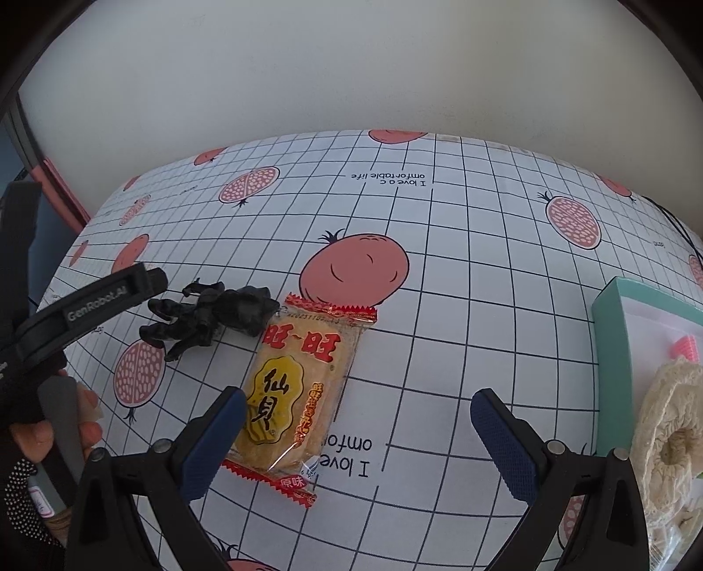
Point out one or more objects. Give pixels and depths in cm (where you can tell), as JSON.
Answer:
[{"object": "yellow rice-cracker packet", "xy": [299, 378], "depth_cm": 11.5}, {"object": "gridded pomegranate tablecloth", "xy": [483, 308], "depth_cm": 14.5}, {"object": "teal box", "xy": [613, 352]}]

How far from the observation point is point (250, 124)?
0.353 metres

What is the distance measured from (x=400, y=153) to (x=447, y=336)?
203 mm

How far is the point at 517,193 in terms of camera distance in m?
0.193

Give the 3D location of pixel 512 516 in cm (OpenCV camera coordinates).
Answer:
(7.6, 10.0, 8.6)

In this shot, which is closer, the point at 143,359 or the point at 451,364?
the point at 451,364

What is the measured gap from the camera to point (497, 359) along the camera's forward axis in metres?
0.129

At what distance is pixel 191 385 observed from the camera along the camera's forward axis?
0.146 meters

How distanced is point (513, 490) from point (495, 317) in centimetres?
10.1

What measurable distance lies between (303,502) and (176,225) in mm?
294

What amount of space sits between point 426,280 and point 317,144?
23.1cm

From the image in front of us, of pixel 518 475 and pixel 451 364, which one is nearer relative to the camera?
pixel 518 475

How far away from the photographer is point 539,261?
15.5 cm

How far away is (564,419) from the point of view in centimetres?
10.4

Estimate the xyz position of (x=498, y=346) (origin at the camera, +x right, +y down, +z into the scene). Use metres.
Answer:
(0.078, 0.020, 0.132)

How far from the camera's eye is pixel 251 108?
0.326m

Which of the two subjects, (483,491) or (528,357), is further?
(528,357)

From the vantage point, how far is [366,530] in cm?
9.6
